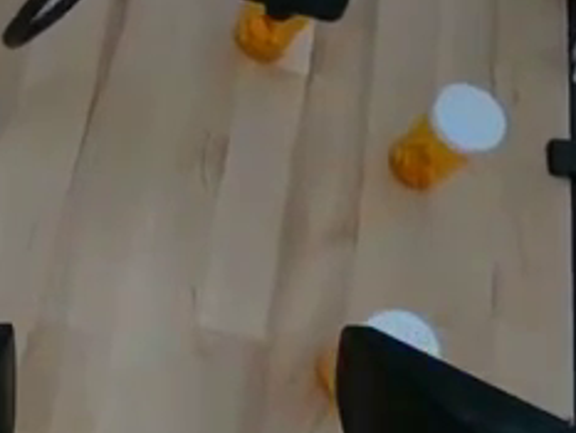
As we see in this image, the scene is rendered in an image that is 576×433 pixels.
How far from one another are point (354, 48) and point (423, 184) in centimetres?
11.2

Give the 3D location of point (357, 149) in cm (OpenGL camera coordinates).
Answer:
(4.3, 4.5, -56.0)

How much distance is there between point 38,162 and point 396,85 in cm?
26.0

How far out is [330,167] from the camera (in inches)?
21.57

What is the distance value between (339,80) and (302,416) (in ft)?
0.769

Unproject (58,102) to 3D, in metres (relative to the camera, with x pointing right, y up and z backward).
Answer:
(-0.146, 0.073, -0.494)

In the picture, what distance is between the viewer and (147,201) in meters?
0.492

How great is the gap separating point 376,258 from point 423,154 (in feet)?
0.235

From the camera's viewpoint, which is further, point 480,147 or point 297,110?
point 297,110

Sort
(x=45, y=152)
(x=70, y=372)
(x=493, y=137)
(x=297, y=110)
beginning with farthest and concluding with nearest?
(x=297, y=110) → (x=493, y=137) → (x=45, y=152) → (x=70, y=372)

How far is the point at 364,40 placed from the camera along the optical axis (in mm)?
597

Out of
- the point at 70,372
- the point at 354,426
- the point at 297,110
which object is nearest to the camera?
the point at 354,426

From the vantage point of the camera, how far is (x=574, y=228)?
1.957 feet

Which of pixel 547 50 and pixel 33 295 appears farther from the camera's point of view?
pixel 547 50

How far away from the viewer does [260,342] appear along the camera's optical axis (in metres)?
0.486

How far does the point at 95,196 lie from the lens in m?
0.480

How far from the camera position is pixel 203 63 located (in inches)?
21.40

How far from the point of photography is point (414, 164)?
547mm

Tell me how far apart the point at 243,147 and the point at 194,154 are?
0.113ft

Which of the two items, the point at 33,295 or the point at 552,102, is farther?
the point at 552,102

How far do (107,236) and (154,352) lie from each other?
76 mm

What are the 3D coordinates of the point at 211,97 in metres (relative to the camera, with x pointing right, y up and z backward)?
(-0.052, 0.079, -0.535)

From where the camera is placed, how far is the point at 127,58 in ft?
1.718
